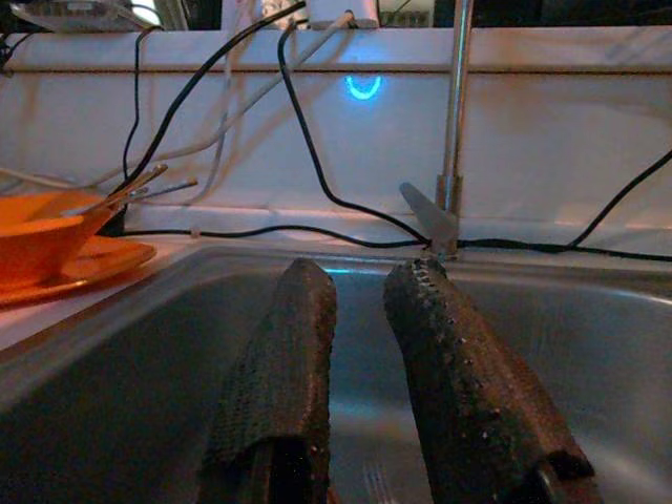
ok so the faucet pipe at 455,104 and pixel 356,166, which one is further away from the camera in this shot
pixel 356,166
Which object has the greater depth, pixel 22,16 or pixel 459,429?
pixel 22,16
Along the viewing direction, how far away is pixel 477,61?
430 mm
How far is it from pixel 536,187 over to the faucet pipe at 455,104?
144 mm
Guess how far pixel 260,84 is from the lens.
480 mm
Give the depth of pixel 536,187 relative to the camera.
473 mm
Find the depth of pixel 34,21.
463 mm
